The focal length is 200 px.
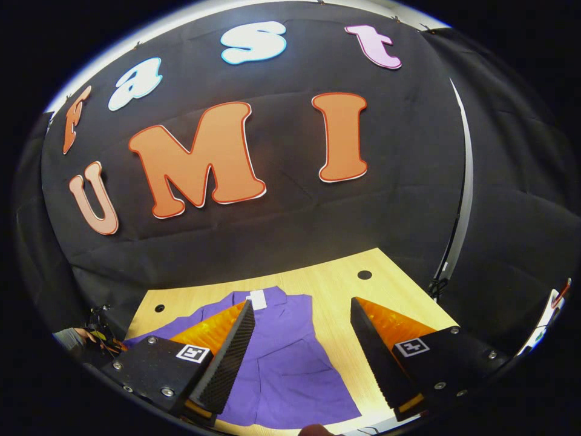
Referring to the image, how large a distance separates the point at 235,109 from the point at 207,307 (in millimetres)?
709

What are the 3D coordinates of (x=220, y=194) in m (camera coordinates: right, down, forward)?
(-0.192, -0.075, 0.511)

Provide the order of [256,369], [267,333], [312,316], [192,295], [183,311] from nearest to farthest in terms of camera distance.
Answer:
[256,369], [267,333], [312,316], [183,311], [192,295]

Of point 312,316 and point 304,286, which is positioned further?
point 304,286

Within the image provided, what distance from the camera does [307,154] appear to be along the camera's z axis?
503 mm

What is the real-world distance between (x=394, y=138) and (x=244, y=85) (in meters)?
0.48

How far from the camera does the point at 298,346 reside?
40.5 centimetres

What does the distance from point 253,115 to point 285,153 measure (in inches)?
5.61

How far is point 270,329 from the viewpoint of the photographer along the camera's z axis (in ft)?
1.58

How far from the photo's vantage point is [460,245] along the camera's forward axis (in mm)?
741

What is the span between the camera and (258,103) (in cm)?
40.3

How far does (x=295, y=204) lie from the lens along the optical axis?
0.58m

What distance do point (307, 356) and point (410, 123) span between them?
847mm

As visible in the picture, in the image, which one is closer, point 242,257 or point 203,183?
point 203,183

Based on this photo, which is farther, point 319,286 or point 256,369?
point 319,286

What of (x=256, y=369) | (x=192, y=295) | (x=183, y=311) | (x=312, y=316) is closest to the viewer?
(x=256, y=369)

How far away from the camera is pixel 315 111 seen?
17.36 inches

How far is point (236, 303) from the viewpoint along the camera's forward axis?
60.5cm

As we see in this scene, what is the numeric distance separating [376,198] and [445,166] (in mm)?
366

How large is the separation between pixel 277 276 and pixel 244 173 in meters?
0.48

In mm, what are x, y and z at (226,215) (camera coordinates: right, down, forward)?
(-190, -10, 555)

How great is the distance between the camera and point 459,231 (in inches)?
28.76

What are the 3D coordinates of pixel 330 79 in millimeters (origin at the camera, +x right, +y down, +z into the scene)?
(106, -429, 396)
